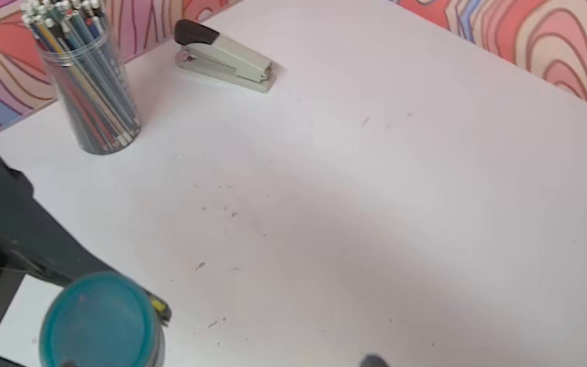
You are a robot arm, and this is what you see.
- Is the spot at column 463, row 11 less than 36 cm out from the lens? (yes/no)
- No.
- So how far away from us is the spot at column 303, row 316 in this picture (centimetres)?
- Roughly 44.9 cm.
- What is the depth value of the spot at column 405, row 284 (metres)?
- Roughly 0.469 m.
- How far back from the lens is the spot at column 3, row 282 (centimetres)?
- Roughly 19.0 cm.
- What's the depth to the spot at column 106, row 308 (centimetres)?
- Roughly 13.8 cm.
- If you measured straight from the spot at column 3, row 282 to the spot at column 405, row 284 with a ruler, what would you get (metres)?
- Roughly 0.357 m.
